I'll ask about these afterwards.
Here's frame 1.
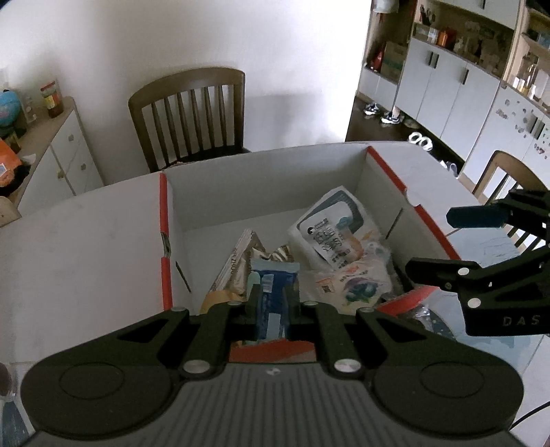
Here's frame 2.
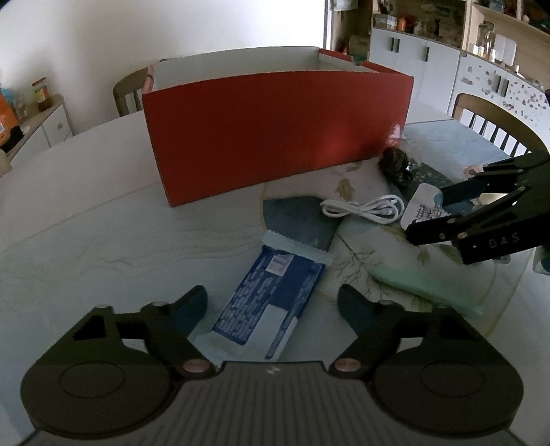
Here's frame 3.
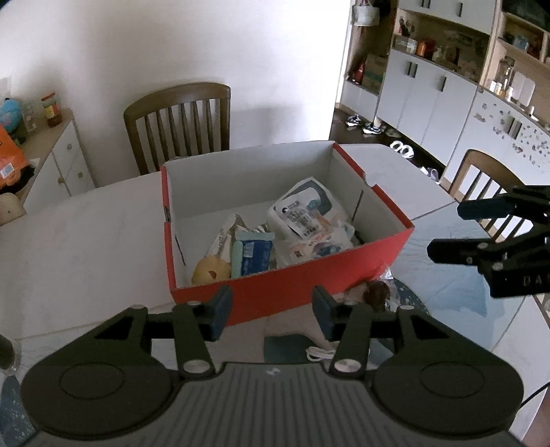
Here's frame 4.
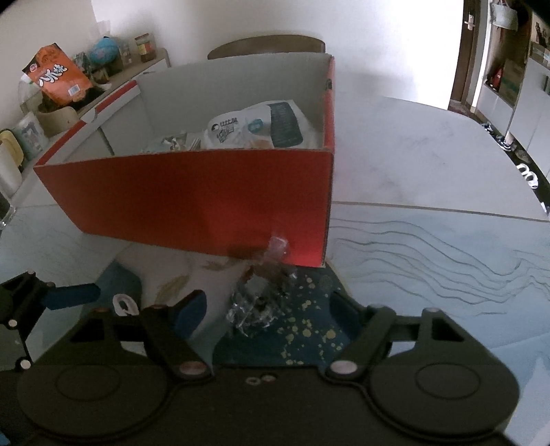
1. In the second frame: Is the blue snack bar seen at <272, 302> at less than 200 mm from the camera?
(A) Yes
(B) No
A
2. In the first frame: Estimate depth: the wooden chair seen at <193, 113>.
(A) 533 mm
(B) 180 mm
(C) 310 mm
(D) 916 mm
D
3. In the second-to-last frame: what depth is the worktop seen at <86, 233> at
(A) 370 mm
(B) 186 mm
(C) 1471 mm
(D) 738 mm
A
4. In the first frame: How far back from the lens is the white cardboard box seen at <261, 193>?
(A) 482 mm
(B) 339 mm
B
